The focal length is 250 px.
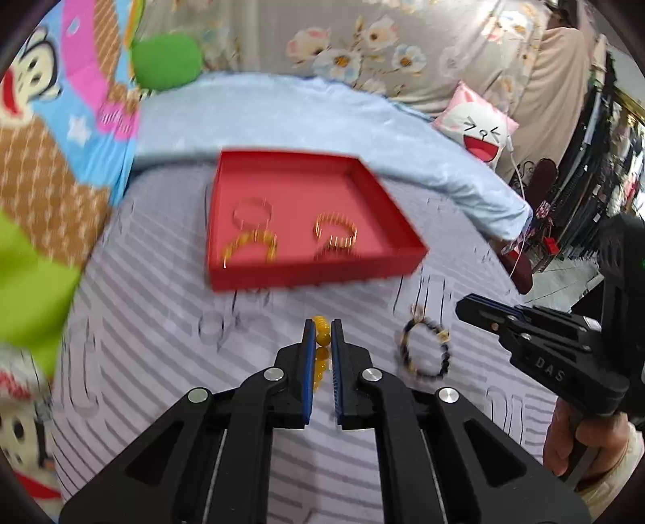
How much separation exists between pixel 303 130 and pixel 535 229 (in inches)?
58.45

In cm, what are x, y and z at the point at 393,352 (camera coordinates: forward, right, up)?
(23.5, 7.2, -9.3)

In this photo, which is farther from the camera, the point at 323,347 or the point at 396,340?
the point at 396,340

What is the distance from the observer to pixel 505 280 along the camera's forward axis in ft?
1.191

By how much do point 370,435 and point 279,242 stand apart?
9.17 inches

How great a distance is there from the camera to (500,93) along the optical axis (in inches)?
31.35

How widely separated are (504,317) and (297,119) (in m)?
0.581

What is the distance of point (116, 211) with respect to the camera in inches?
10.56

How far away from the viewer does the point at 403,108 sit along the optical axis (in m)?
1.012

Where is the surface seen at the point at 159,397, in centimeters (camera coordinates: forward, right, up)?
(15.1, -13.7, -11.4)

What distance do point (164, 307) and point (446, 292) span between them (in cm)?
34.1

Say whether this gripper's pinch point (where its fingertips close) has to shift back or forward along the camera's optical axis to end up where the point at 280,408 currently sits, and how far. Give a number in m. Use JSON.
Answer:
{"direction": "back", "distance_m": 0.069}

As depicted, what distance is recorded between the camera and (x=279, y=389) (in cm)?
6.9

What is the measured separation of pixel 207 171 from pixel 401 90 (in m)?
1.113

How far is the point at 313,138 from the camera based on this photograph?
468mm

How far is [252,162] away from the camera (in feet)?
1.213

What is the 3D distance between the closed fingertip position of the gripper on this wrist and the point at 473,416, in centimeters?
9.2

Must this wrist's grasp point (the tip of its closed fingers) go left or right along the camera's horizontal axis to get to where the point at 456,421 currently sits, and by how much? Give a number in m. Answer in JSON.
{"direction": "right", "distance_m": 0.035}

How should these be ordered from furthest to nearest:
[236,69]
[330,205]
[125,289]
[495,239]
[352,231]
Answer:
[236,69] > [495,239] > [330,205] > [352,231] > [125,289]

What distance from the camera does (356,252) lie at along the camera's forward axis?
31.5cm

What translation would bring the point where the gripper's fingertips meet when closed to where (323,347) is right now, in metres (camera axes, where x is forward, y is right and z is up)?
(-0.008, 0.001, -0.009)

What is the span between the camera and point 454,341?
0.843 feet

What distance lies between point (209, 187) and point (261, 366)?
0.279 meters

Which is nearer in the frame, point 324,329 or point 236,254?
point 324,329

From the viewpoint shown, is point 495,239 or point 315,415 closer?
point 315,415

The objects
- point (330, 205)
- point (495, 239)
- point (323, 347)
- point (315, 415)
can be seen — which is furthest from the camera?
point (495, 239)

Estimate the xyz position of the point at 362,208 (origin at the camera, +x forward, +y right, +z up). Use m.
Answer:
(0.389, 0.064, 0.086)
